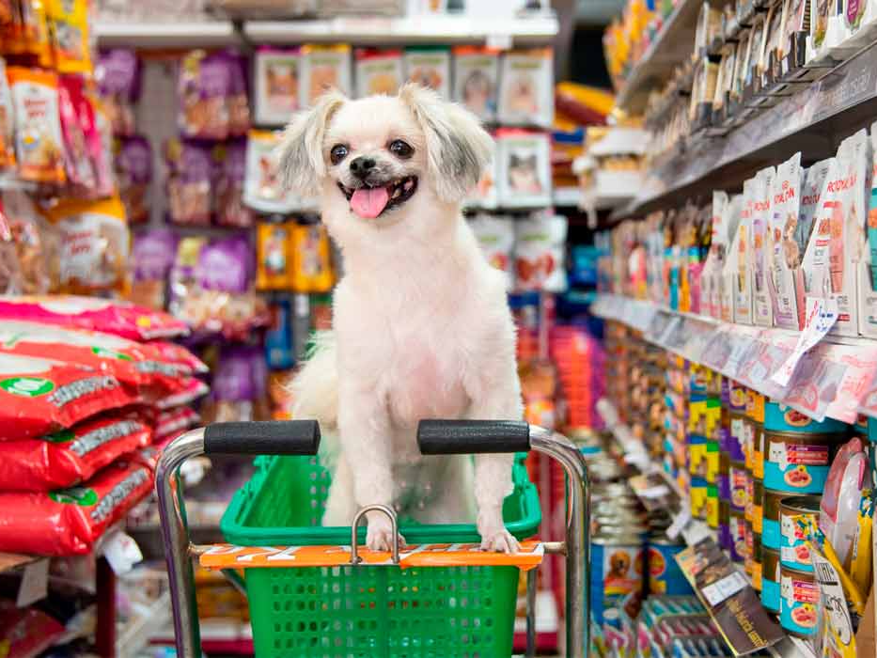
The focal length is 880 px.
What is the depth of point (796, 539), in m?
1.44
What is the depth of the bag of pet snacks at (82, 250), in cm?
310.2
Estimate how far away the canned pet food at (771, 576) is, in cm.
153.3
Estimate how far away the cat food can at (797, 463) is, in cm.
148.6
